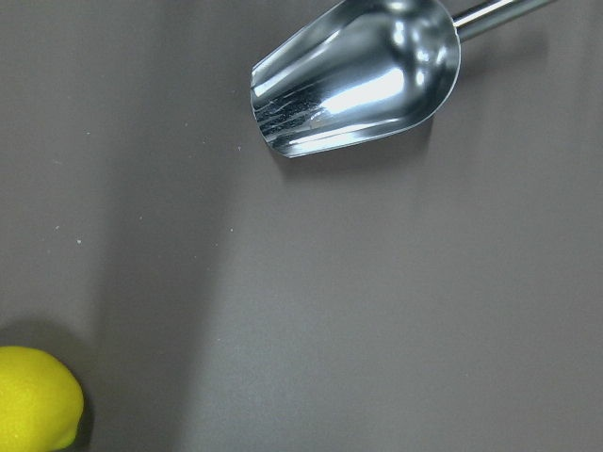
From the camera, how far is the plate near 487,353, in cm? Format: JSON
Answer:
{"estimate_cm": null}
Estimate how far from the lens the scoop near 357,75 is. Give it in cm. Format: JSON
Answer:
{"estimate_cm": 30.5}
